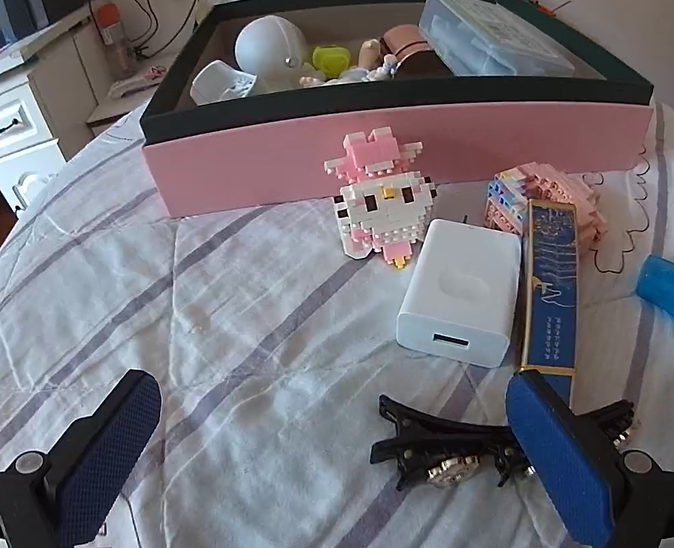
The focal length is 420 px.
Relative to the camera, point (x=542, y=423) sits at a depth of 8.6 centimetres.
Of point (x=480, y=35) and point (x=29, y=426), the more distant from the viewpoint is point (x=480, y=35).
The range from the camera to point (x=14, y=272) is 18.5 centimetres.
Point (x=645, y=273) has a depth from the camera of 14.8 centimetres.
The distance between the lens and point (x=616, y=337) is 14.1 centimetres.
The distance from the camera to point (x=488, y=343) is 13.1 centimetres.
